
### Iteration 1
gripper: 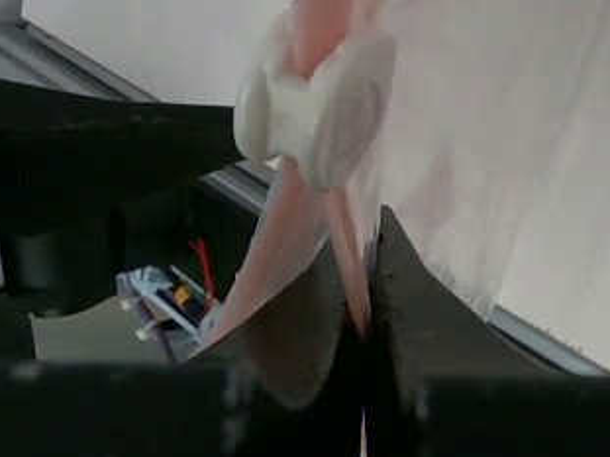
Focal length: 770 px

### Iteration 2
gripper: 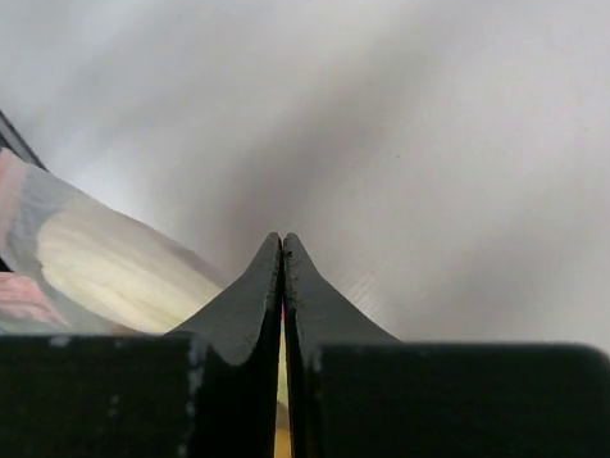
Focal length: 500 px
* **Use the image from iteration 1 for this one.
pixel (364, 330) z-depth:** 104 millimeters
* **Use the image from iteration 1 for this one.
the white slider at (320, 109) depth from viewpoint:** 117 millimeters
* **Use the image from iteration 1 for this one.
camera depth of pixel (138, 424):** 35 millimeters
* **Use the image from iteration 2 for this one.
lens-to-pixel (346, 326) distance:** 96 millimeters
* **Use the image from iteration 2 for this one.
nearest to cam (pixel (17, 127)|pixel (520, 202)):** pixel (520, 202)
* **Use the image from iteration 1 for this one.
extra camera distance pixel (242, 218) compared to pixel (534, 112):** 166 millimeters
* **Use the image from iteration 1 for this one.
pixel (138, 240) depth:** 532 millimeters
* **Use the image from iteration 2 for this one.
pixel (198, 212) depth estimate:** 442 millimeters
